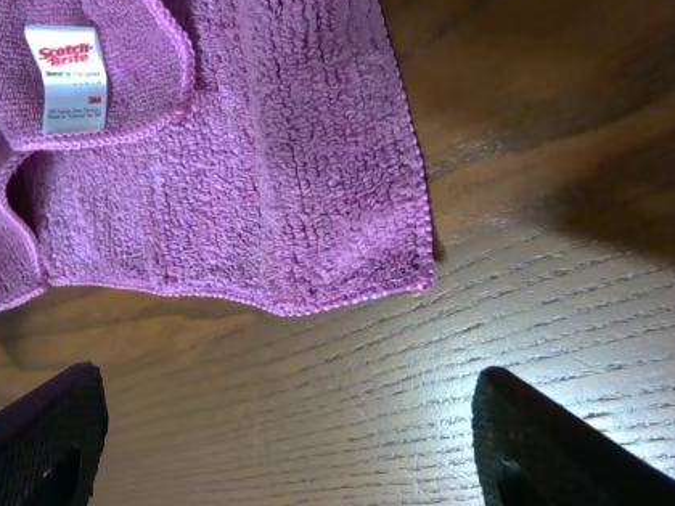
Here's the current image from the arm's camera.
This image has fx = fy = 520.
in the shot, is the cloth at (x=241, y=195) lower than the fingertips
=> No.
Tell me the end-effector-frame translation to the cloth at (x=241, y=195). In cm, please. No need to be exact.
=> 1 cm left, then 1 cm up, then 8 cm forward.
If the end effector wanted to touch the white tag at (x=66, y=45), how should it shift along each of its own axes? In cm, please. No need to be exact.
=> 7 cm left, then 5 cm up, then 9 cm forward.
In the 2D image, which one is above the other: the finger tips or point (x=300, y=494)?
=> The finger tips.
